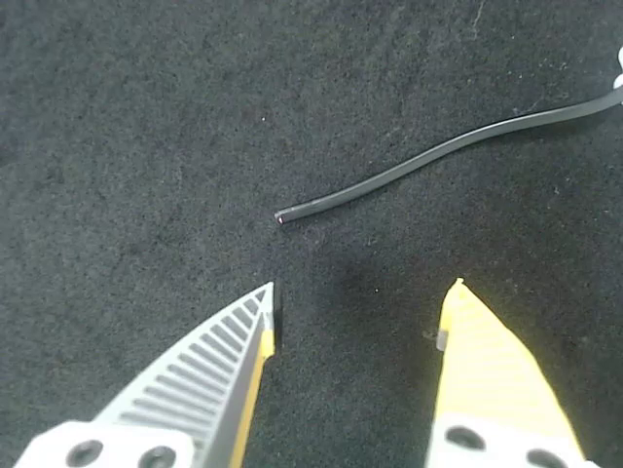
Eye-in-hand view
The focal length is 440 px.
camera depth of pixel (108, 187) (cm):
15.3
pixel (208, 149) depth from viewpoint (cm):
15.3
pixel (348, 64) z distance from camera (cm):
15.2
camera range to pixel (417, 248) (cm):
16.1
